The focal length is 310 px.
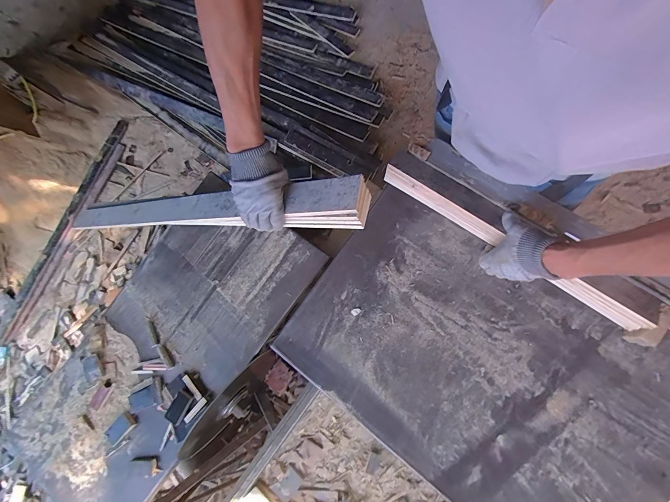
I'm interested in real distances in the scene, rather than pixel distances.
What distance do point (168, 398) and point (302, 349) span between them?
1.081 ft

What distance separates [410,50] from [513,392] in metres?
1.736

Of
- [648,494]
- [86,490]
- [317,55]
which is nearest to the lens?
[648,494]

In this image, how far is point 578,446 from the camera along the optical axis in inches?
22.44

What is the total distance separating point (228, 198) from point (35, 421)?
2.483 feet

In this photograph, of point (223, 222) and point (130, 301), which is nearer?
point (223, 222)

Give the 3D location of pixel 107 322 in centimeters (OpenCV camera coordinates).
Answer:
(-57.7, 18.3, 79.4)

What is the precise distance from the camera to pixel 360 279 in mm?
689

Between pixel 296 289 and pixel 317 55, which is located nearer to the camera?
pixel 296 289

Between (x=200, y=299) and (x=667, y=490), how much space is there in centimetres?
97.1

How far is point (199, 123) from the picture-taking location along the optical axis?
177.7cm

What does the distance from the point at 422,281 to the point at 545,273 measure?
8.76 inches

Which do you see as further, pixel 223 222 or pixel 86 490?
pixel 86 490

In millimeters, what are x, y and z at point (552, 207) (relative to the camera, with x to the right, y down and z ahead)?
(401, -81, 576)

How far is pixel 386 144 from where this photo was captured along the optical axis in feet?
5.152

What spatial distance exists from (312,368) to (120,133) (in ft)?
6.682

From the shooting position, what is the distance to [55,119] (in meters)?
1.615

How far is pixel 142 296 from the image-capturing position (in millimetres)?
787

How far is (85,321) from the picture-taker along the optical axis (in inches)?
64.79

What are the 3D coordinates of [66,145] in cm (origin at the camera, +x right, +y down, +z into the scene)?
(-149.2, -58.8, 173.8)

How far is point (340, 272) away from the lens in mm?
700

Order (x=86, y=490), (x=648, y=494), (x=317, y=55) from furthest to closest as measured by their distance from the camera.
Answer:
(x=317, y=55)
(x=86, y=490)
(x=648, y=494)

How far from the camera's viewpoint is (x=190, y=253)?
2.560 feet
